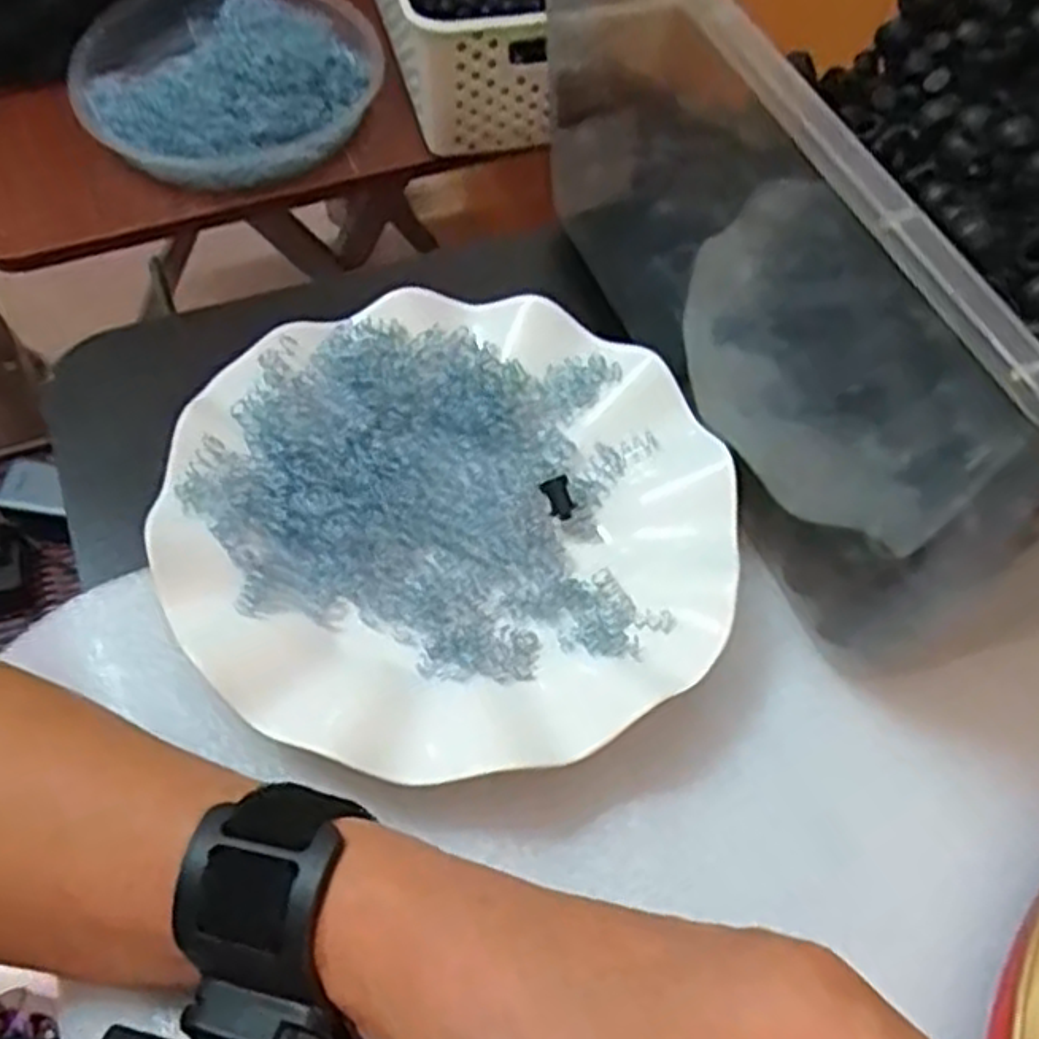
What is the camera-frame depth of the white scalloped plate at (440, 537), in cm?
31.8
